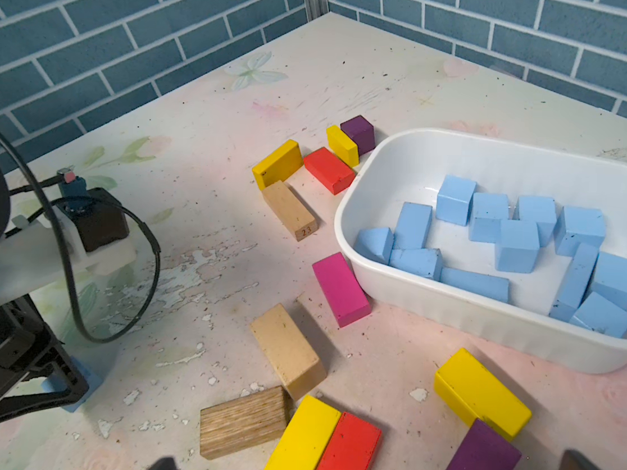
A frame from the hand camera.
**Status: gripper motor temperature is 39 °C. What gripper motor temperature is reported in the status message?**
39 °C

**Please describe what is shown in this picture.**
A white container holding light blue blocks stands on a worn, floral-patterned surface, with blocks of various other colours scattered nearby and part of a robotic device visible at the left.

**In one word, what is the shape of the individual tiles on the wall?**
Rectangular

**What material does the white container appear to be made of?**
Smooth plastic

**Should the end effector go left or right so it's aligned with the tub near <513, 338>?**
Right, I think.

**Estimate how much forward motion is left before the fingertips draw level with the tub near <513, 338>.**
15.5cm more.

